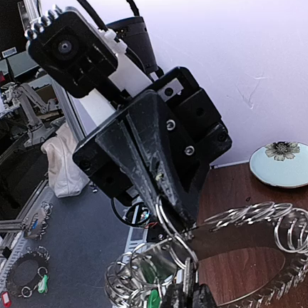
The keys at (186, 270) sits 1.2 cm from the gripper's fingertips.
